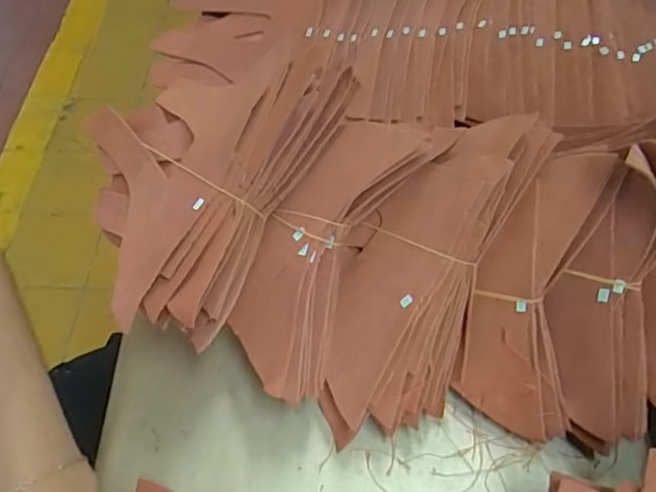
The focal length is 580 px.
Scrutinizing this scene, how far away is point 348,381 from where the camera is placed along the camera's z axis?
1.155ft

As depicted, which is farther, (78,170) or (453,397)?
(78,170)

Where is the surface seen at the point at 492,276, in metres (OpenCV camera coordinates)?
(0.102, 0.019, 0.356)

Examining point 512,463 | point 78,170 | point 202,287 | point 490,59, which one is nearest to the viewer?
point 202,287

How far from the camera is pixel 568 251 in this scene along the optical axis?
13.52 inches

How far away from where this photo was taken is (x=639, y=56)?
50.7 centimetres

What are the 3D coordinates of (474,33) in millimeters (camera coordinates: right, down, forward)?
(126, -183, 499)

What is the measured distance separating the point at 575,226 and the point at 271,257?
181 millimetres

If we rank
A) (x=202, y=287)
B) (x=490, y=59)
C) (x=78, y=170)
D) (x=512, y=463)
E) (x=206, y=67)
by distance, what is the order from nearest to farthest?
(x=202, y=287) → (x=512, y=463) → (x=490, y=59) → (x=206, y=67) → (x=78, y=170)

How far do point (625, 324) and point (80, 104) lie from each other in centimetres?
155.4

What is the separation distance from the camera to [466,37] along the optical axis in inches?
19.64

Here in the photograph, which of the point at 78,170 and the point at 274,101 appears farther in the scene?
the point at 78,170

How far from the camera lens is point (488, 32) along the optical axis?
0.499 m

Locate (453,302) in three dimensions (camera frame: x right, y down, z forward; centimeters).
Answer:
(7.5, 3.4, 34.5)

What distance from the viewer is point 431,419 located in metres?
0.380

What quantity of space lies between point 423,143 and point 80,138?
4.520 ft

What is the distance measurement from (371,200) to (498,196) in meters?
0.074

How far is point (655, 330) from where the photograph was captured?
343mm

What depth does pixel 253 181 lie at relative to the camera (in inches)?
13.21

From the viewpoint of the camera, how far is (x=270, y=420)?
379mm

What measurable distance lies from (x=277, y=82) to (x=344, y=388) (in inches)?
7.43

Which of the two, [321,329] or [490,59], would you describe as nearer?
[321,329]

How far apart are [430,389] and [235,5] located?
41.2 centimetres
